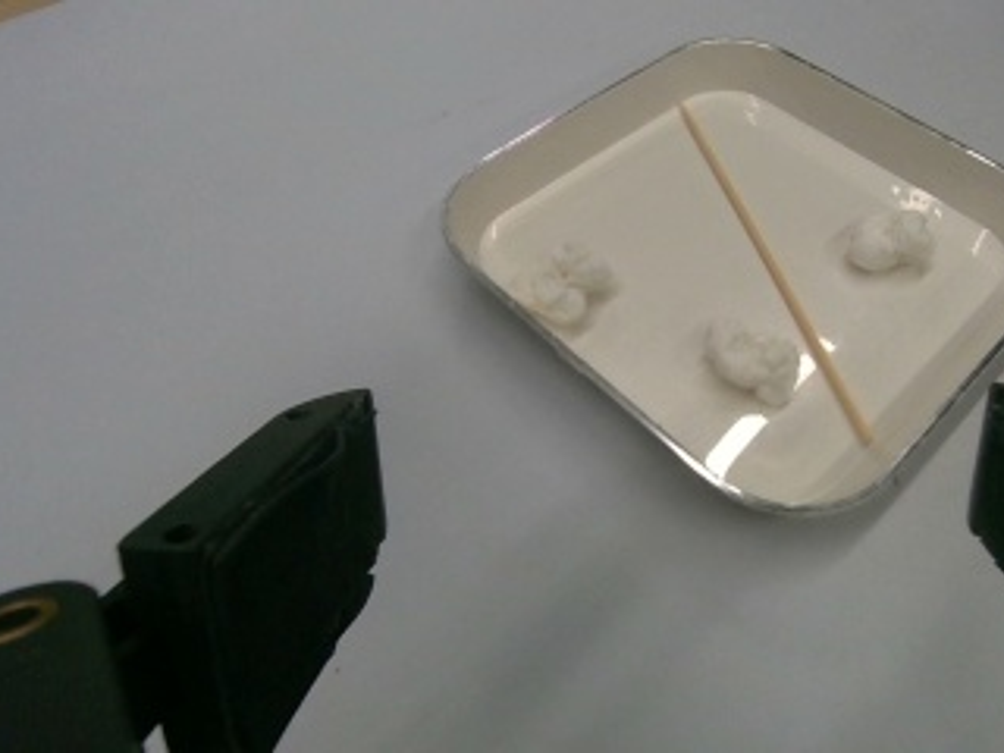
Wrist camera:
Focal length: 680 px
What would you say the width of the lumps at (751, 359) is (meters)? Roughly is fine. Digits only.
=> 0.02
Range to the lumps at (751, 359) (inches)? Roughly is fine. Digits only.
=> 7
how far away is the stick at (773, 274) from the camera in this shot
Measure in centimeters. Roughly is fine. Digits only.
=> 21
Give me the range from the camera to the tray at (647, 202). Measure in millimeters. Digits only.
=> 228
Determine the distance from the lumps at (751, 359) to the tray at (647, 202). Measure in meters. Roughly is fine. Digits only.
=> 0.08
